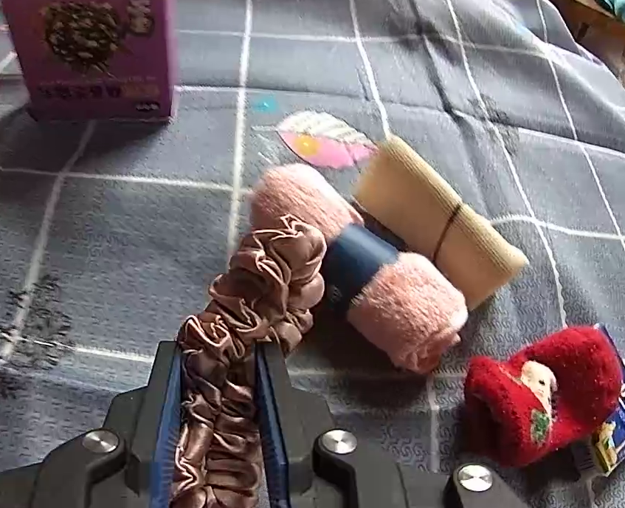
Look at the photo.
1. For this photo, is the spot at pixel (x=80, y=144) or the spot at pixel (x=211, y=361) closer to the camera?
spot at pixel (x=211, y=361)
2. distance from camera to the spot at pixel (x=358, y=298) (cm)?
20.7
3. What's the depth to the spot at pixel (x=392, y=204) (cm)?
25.6
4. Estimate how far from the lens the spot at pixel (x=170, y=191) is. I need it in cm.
25.5
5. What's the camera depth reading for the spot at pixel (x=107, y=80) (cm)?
25.0
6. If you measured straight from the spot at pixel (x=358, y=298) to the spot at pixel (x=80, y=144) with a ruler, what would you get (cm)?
20.2
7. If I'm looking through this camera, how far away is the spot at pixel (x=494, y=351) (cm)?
23.5
